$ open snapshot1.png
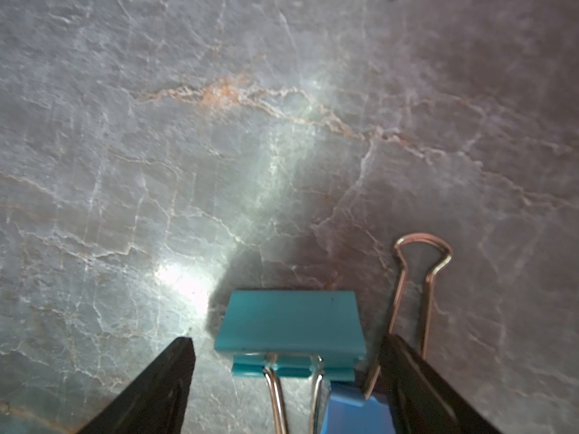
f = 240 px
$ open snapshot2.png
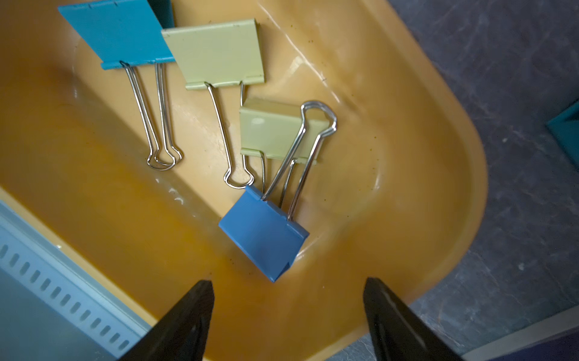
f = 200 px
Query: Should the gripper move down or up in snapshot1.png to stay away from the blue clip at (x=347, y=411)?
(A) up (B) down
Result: A
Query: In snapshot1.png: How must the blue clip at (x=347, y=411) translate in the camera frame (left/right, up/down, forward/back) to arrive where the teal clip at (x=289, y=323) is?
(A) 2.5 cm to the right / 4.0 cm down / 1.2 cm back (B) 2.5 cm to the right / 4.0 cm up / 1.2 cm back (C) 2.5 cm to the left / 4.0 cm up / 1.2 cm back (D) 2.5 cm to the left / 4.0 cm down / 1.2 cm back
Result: C
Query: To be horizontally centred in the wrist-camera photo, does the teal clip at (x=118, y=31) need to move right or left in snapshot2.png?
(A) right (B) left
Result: A
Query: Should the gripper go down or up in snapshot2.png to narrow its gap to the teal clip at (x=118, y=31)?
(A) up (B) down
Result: A
